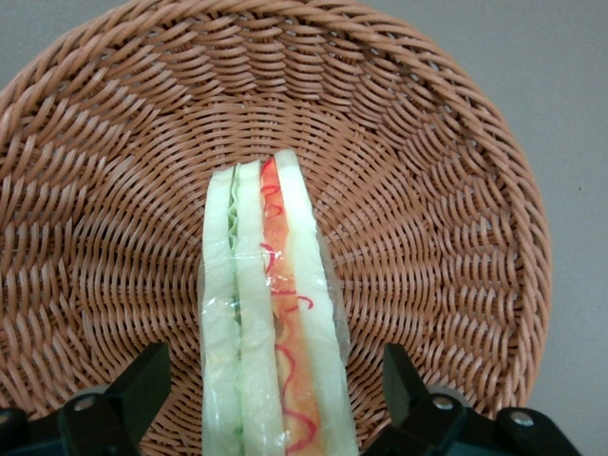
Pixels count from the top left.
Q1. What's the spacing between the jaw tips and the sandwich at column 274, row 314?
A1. About 1.6 inches.

